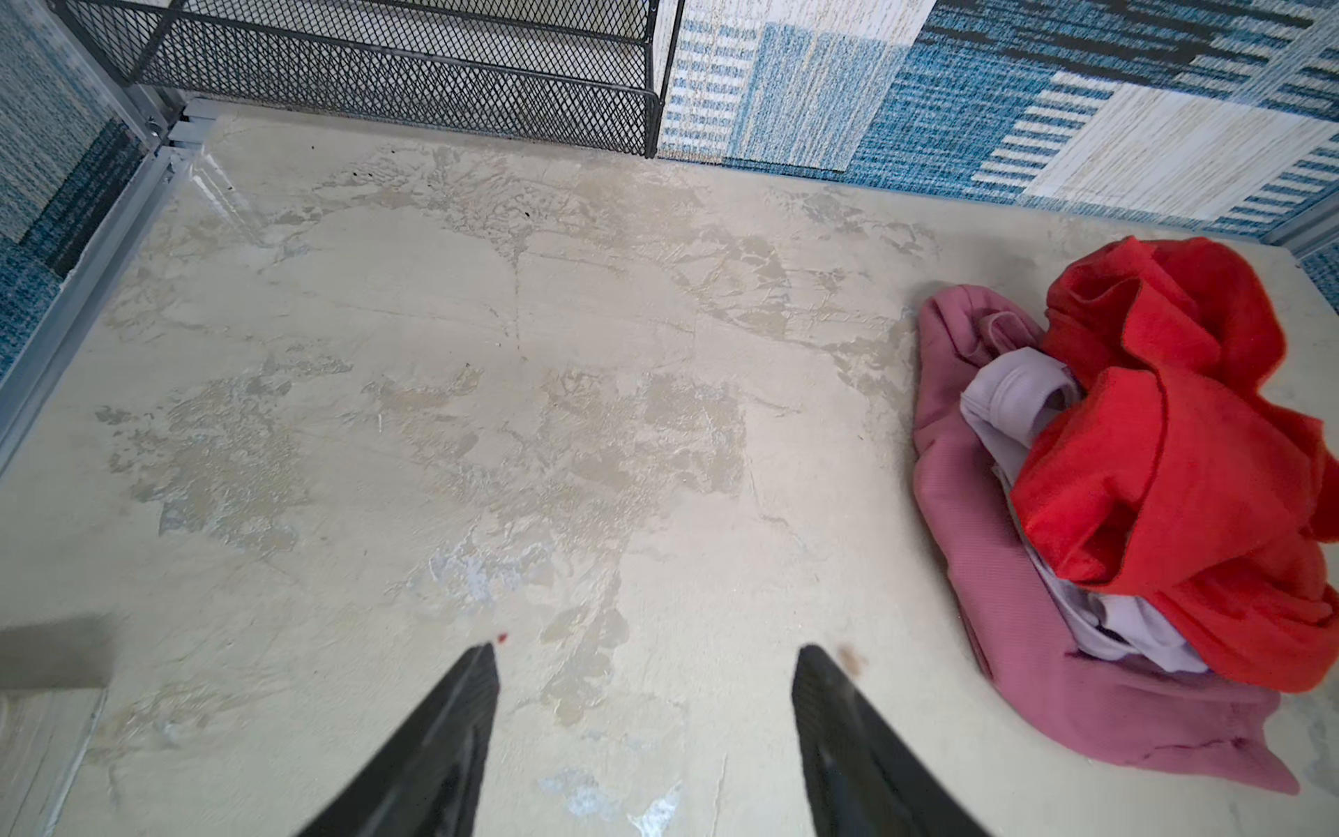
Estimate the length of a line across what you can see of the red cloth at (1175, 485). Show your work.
Real span: about 22.5 cm
Edge pixels: (1175, 241), (1175, 626)
Span in pixels = 626 - 241 = 385 px
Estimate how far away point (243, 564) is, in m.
0.26
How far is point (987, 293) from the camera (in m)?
0.38
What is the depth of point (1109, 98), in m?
0.44
